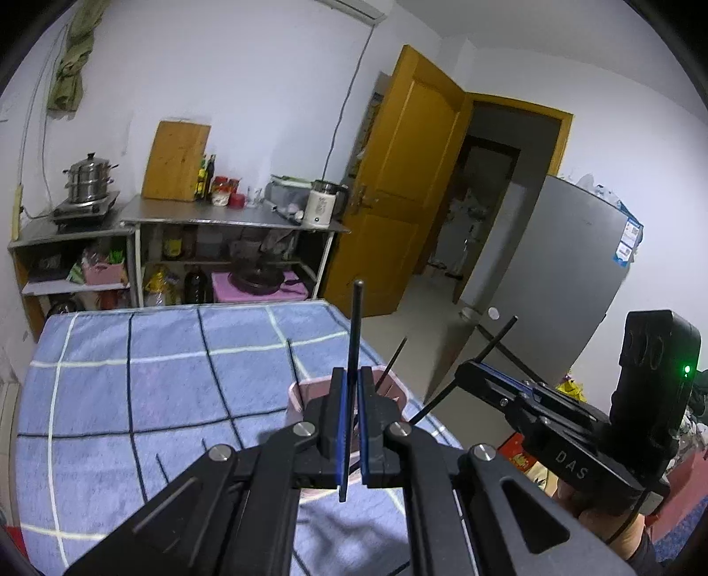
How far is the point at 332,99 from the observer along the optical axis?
4.507 feet

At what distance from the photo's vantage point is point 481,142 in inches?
100.72

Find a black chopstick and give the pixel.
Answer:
[354,337]

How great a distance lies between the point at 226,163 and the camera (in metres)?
1.296

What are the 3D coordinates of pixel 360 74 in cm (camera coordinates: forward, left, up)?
(133.1, -7.2, 153.0)

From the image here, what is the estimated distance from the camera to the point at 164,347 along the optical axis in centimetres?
42.9

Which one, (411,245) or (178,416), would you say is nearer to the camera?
(178,416)

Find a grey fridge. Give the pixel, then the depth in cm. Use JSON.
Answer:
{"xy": [553, 266], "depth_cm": 86.5}

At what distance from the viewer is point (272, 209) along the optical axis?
1.455 meters

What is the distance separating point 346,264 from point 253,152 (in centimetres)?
92.1

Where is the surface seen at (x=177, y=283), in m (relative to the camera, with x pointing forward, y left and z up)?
(1.406, 1.040, 0.125)

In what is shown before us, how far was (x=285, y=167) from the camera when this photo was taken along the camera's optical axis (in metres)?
1.511

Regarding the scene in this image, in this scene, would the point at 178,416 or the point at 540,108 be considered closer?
the point at 178,416

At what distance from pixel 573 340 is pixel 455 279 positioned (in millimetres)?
3236

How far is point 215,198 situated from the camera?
4.135ft

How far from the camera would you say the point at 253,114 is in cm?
120.9

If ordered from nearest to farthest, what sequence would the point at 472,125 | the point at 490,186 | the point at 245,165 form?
the point at 245,165 → the point at 472,125 → the point at 490,186

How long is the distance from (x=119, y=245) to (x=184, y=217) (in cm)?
34.1

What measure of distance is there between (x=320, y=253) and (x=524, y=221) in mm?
2175
